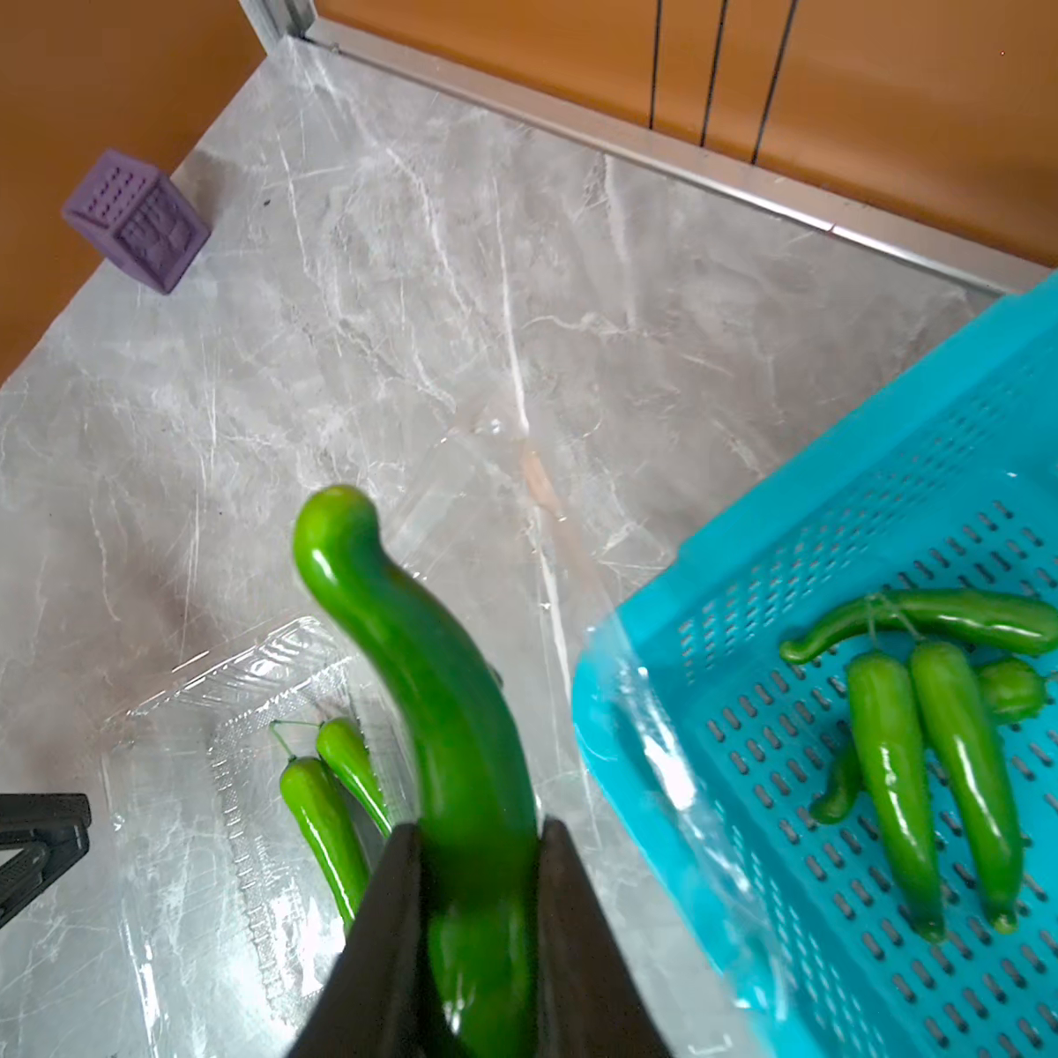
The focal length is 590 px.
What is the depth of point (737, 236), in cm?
34.4
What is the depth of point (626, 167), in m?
0.374
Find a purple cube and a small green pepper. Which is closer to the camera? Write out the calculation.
Purple cube: at (130, 211), depth ≈ 38.2 cm
Small green pepper: at (882, 692), depth ≈ 22.9 cm
Depths: 22.9 < 38.2
Answer: small green pepper
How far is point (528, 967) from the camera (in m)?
0.076
